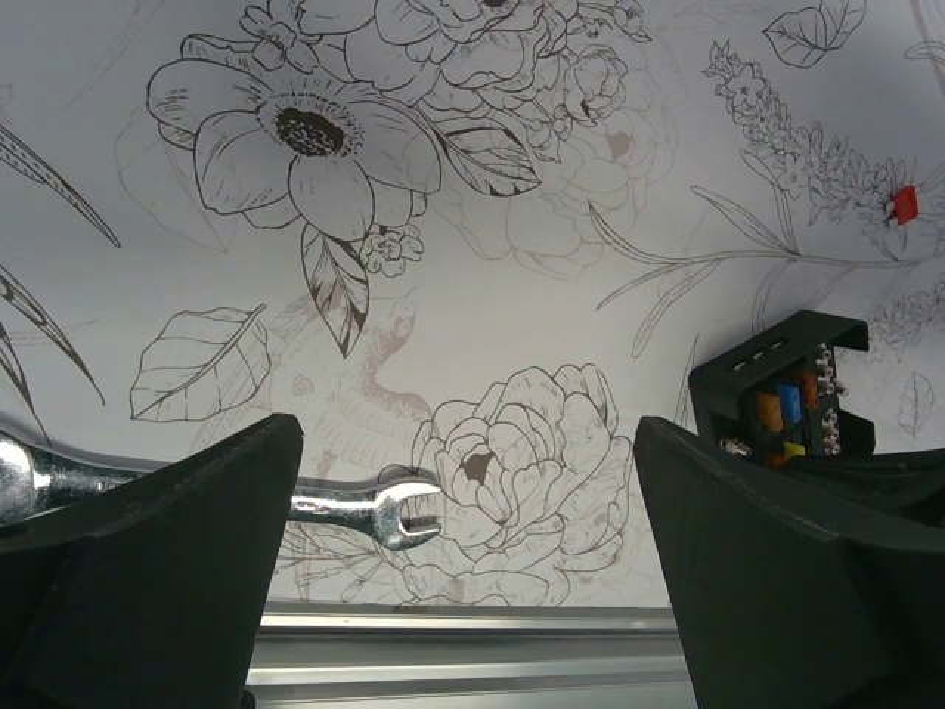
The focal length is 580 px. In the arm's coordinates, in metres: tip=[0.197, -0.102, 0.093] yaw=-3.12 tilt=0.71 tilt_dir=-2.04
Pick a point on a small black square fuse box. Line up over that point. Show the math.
Small black square fuse box: at (765, 399)
Going straight down, the gripper lands at: (373, 347)
Offset right in the picture ≈ 0.184 m
Offset up in the picture ≈ -0.037 m
Picture right, in the arm's axes = (cos(yaw), sin(yaw)) = (cos(-3.12), sin(-3.12)) = (-1.000, -0.022)
Picture up, in the arm's axes = (-sin(yaw), cos(yaw)) = (0.022, -1.000)
Move = offset right · picture right + offset up · picture up = 0.184 · (-1.000, -0.022) + (-0.037) · (0.022, -1.000) = (-0.185, 0.033) m
Target = tip + move = (0.197, -0.102) + (-0.185, 0.033) = (0.012, -0.069) m
Length of the move = √((-0.185)² + 0.033²) = 0.188 m
Already lined up (within 0.02 m)? 0.188 ≥ 0.02, so no
